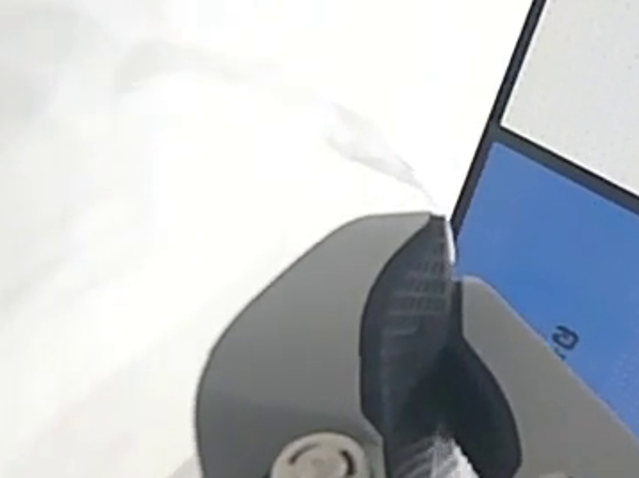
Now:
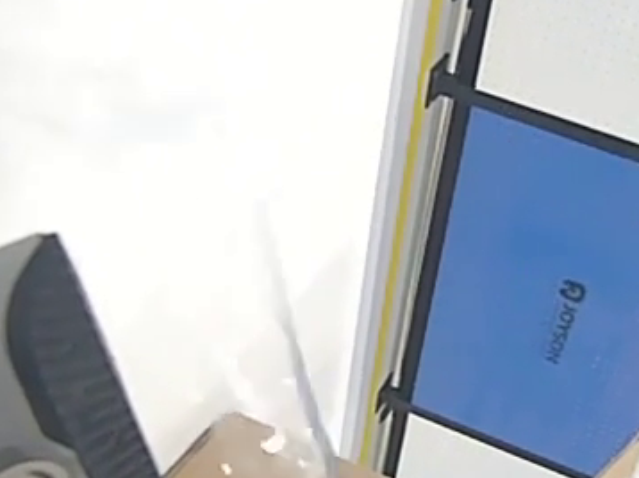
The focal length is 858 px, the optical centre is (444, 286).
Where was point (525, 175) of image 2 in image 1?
[537, 217]
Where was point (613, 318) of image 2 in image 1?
[598, 370]
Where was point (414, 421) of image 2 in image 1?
hidden
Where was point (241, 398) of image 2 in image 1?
hidden
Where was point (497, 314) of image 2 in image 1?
hidden
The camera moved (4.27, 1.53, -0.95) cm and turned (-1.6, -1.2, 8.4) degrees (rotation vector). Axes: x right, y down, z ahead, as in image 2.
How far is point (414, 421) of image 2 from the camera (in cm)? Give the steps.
In image 1: hidden, so can't triangulate
Depth ~ 362.1 cm
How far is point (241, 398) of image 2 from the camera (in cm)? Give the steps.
In image 1: hidden, so can't triangulate
Depth ~ 44.1 cm
